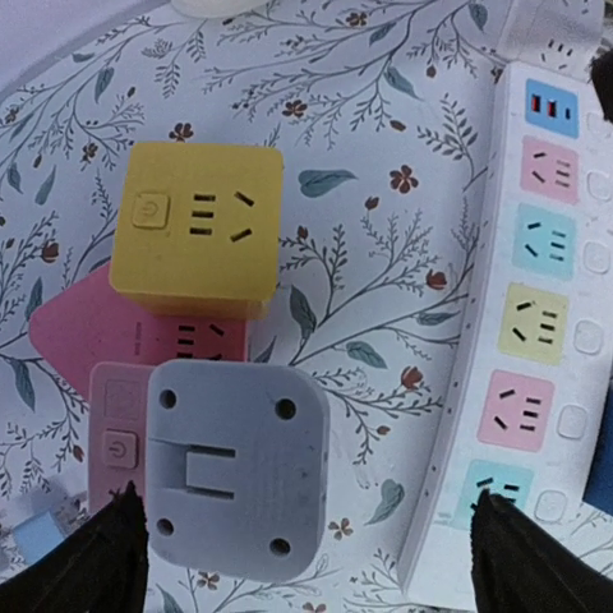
which way does the pink socket block located at <520, 401> need to move to get to the yellow cube located at <199, 213>? left or right? Format: JSON
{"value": "left"}
Determine if the small light-blue block located at <37, 535> sits right or left of the yellow cube located at <199, 213> in the picture. Format: JSON
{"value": "left"}
From the pink socket block located at <520, 401>, which vertical direction in the image leads to the small light-blue block located at <37, 535>? Say up or down. Format: JSON
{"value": "down"}
Is a 5 cm forward movement of the gripper going to overshoot the pink socket block located at <520, 401> with the fingertips? Format: JSON
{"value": false}
